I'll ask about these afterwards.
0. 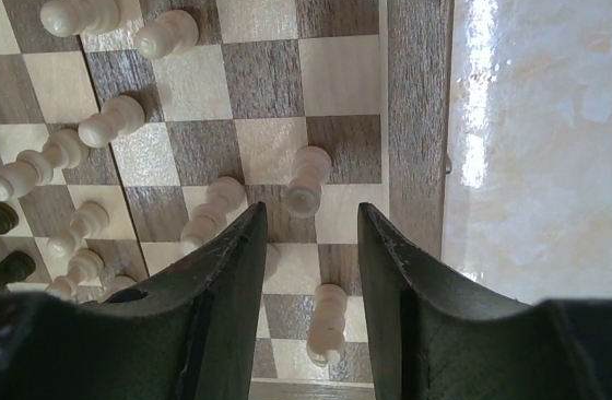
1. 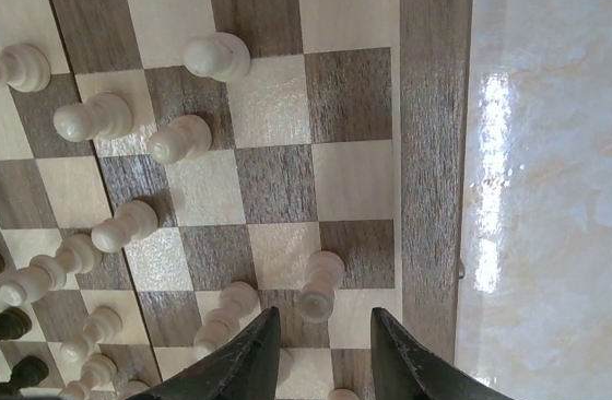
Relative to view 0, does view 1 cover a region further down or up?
up
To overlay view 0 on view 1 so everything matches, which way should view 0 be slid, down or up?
down
